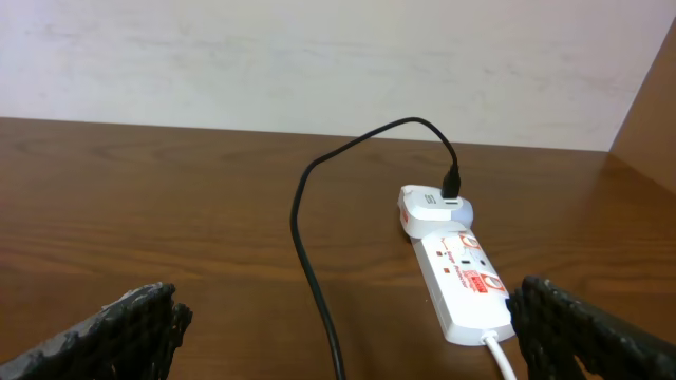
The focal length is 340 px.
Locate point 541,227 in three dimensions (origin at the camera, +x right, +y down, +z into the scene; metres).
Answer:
(0.252, 0.048, 0.416)

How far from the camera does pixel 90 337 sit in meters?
0.066

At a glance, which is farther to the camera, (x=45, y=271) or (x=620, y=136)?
(x=620, y=136)

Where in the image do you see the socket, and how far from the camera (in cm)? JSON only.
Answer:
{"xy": [464, 276], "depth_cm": 30.4}

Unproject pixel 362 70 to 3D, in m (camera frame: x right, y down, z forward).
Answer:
(0.046, -0.194, 0.562)

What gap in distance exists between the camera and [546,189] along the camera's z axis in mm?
498

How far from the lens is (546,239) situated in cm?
39.8

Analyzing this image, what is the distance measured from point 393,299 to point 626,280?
25.1 cm

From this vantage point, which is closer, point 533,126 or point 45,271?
point 45,271

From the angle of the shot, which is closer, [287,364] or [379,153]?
[287,364]

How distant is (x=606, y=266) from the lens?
36.4cm

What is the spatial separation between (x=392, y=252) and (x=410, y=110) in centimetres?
32.3

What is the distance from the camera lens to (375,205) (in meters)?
0.433

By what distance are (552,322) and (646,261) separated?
42.3 centimetres

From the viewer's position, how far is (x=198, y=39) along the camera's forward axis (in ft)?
1.742

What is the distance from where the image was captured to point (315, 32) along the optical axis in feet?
1.741

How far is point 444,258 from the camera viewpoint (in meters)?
0.324
